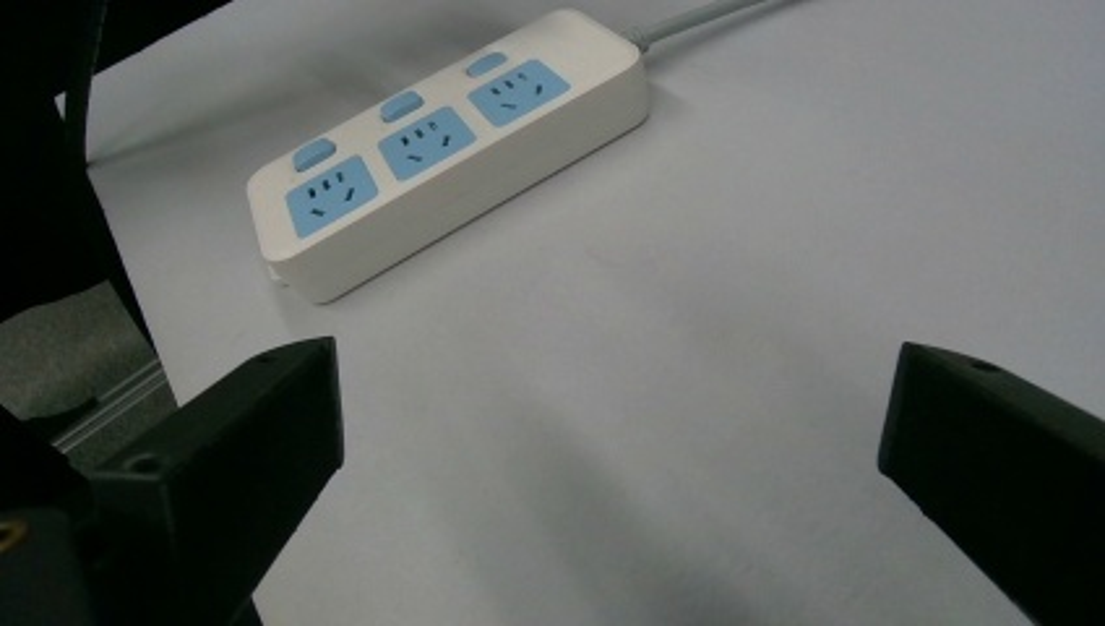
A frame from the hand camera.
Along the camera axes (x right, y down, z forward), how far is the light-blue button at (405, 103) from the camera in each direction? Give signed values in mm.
[-62, -88, 238]
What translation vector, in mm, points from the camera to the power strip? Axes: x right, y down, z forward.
[-52, -54, 213]
